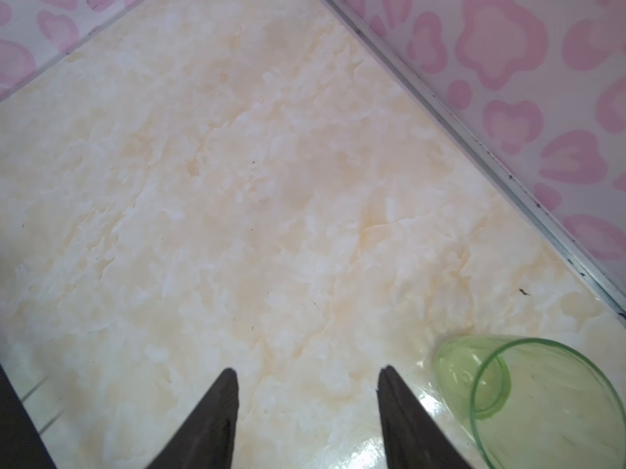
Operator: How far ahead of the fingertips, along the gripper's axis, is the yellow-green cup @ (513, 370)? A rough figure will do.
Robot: 0.10 m ahead.
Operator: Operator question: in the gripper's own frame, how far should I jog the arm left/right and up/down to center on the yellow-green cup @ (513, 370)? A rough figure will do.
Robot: Move 0.19 m to the right and 0.12 m down.
